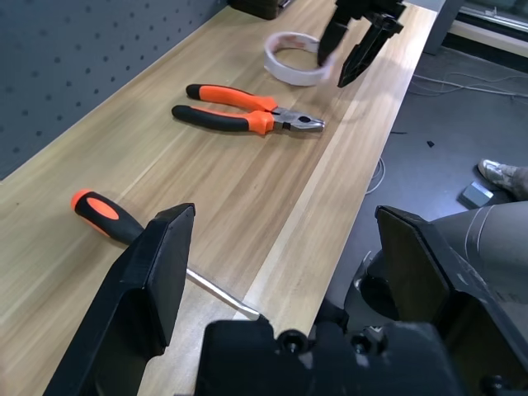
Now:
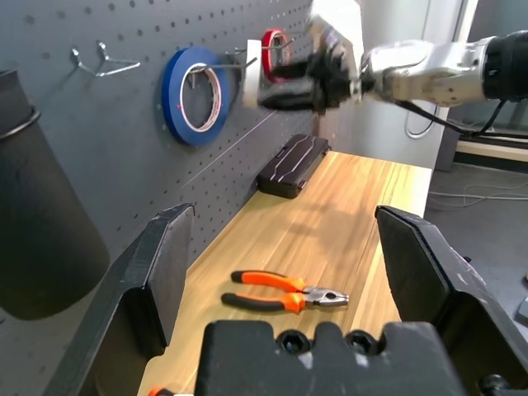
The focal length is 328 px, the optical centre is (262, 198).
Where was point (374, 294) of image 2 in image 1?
[352, 126]
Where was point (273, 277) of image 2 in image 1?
[238, 94]
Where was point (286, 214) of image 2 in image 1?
[261, 36]
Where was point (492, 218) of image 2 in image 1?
[465, 108]
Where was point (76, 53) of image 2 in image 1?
out of view
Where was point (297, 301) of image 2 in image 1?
[264, 121]
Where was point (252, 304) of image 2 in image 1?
[209, 120]
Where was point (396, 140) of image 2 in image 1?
out of view
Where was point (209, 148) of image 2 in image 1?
out of view
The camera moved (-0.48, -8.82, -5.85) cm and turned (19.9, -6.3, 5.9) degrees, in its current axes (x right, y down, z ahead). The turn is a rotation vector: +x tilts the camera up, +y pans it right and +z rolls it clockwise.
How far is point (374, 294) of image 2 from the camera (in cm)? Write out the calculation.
In image 1: (352, 126)
Lens distortion: small
Corrected for the turn = (352, 126) rotated by (-19.9, 6.3, -5.9) degrees = (388, 230)
Shift in y = 230 - 294 = -64 px
Pixels from centre = 230 - 198 = 32 px
Depth = (focal length * move down - pixels from centre * move ahead) / shift = (328 * (-8.82) - 32 * (-5.85)) / (-64) = (-2892.96 - (-187.2)) / (-64) = -2705.76 / (-64) = 42.3 cm
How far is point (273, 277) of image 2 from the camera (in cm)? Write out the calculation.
In image 1: (238, 94)
Lens distortion: small
Corrected for the turn = (238, 94) rotated by (-19.9, 6.3, -5.9) degrees = (270, 212)
Shift in y = 212 - 277 = -65 px
Pixels from centre = 212 - 198 = 14 px
Depth = (focal length * move down - pixels from centre * move ahead) / shift = (328 * (-8.82) - 14 * (-5.85)) / (-65) = (-2892.96 - (-81.9)) / (-65) = -2811.06 / (-65) = 43.2 cm
